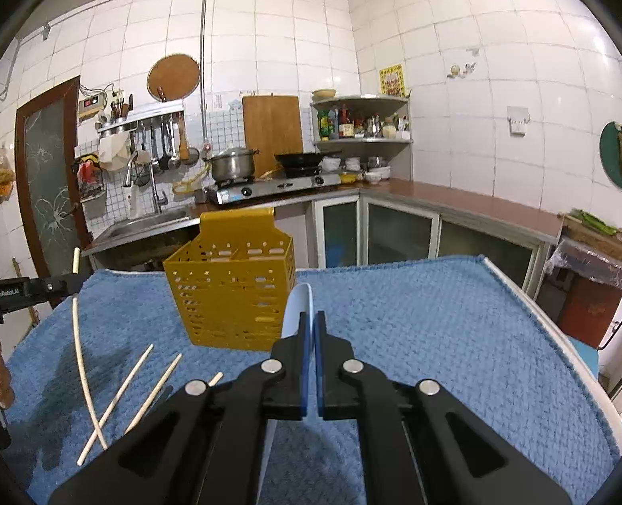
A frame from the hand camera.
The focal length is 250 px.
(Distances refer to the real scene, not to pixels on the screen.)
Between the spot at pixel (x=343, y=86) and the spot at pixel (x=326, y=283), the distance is 197.5 centimetres.
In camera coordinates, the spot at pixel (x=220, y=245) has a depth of 32.3 centimetres.
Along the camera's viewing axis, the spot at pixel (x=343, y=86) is 173.8 centimetres out.
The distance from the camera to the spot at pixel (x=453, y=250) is 99.2 centimetres.
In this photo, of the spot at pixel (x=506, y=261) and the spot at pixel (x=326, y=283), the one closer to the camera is the spot at pixel (x=326, y=283).
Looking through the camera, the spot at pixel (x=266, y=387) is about 7.0 centimetres away.
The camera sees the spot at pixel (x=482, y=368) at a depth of 22.2 centimetres.
